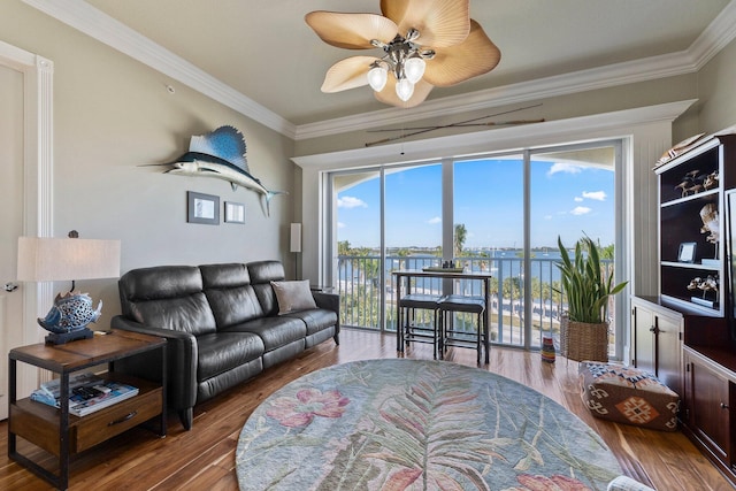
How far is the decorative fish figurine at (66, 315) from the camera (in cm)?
182.0
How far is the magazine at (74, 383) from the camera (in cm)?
181.7
